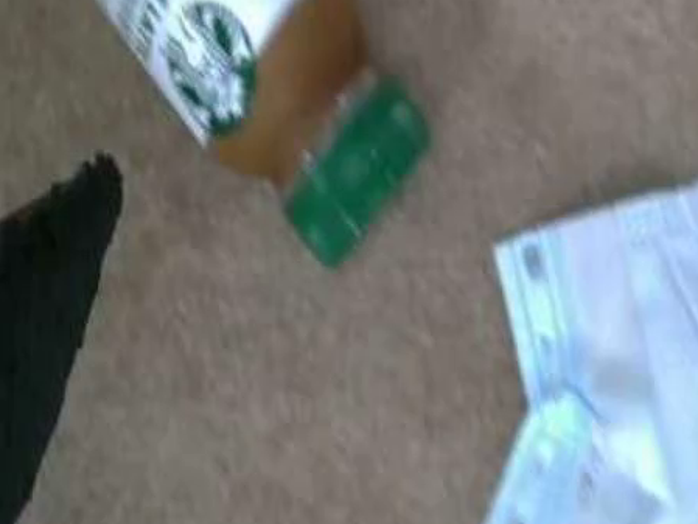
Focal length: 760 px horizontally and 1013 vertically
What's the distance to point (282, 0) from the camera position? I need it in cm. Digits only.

17.6

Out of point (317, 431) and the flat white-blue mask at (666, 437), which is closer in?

flat white-blue mask at (666, 437)

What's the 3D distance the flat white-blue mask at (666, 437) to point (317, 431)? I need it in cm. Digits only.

10.2

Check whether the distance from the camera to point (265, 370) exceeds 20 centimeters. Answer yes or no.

Yes.

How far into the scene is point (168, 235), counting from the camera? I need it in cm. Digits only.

23.9

